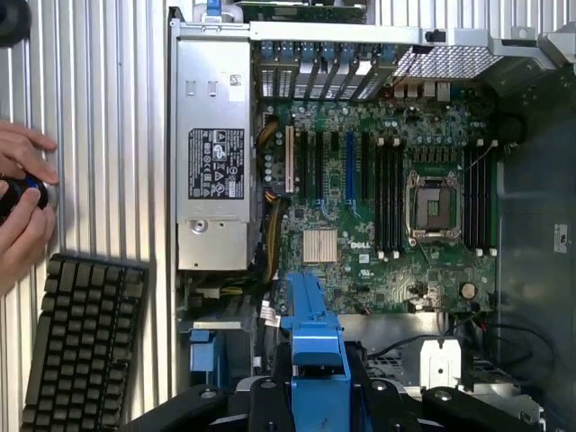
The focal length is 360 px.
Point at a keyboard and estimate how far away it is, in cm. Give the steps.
Location: (86, 328)
Edges: (35, 341), (131, 357)
Span in the image = sqrt((131 - 35)**2 + (357 - 341)**2) = 97 px
Real span ~ 12.2 cm
Distance from the camera = focal length * real span / span in the image = 360 * 12.2 / 97 = 45.3 cm
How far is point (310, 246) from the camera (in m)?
0.471
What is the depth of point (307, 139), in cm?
47.1
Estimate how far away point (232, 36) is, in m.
0.317
